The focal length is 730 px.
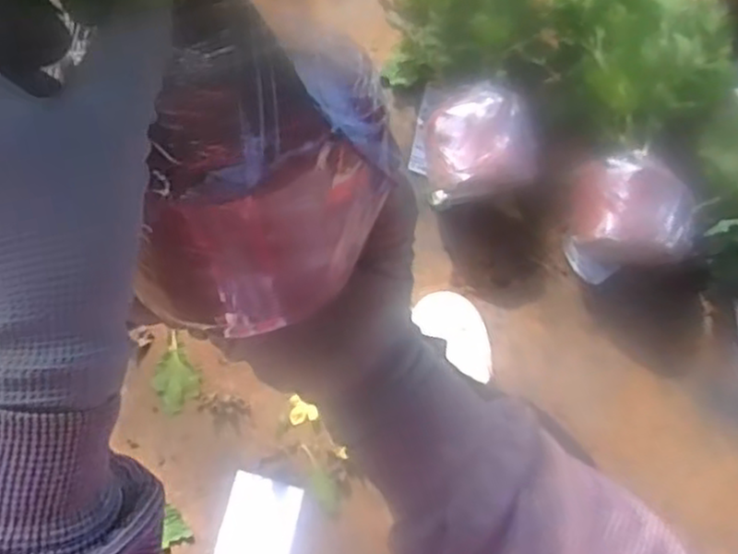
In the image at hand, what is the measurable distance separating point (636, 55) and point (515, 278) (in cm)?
30.8

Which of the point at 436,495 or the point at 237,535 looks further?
the point at 237,535

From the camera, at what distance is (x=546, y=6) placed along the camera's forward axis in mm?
969

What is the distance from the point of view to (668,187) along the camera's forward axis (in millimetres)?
870

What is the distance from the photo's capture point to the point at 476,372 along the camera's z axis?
87.3 centimetres

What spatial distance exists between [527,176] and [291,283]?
614mm

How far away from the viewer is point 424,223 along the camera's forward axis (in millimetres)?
893

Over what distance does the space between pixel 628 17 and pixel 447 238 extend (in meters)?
0.351

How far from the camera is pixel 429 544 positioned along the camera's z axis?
35.0 cm

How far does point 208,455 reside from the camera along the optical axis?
2.756ft

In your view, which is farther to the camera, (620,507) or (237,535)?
(237,535)

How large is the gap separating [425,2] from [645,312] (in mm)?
469

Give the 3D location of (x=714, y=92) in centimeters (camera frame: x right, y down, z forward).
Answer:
(43.7, -24.0, 95.0)

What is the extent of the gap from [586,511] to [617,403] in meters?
0.599

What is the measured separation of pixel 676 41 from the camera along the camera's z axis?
85.1 cm

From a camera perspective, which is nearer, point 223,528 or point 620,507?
point 620,507

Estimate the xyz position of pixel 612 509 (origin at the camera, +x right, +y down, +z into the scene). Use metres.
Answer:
(0.104, 0.098, 0.343)

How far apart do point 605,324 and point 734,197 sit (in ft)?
0.682

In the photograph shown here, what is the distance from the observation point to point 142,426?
83.1 centimetres

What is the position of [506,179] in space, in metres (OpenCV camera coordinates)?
(0.160, -0.119, 0.875)

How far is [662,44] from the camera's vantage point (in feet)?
2.826
